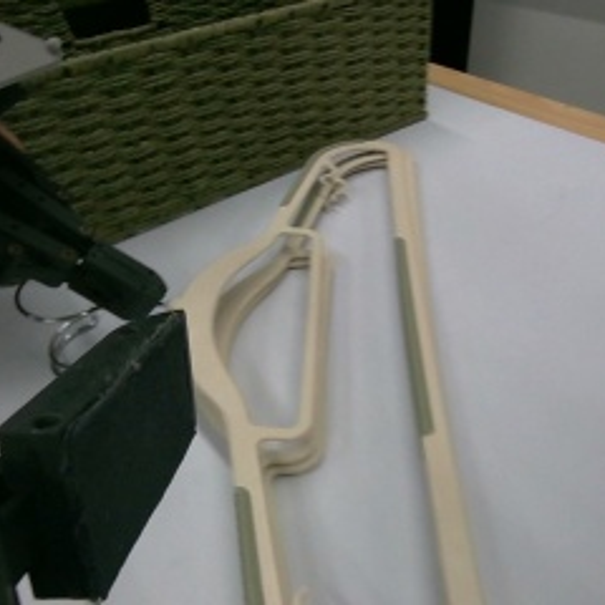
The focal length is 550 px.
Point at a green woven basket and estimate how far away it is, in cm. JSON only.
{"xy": [187, 107], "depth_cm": 36.8}
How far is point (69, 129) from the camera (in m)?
0.330
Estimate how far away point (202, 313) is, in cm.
29.2
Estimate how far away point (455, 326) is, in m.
0.300
